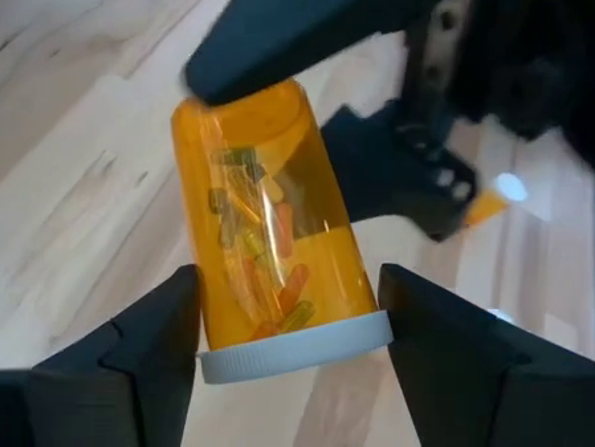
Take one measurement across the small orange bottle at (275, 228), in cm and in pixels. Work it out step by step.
True span ≈ 3.6 cm
Edge pixels: (192, 244), (346, 215)
Span in pixels = √((346 - 192)² + (244 - 215)²) = 157 px
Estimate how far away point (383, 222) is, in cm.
37.6
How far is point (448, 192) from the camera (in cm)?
15.7
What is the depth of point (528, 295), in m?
0.38
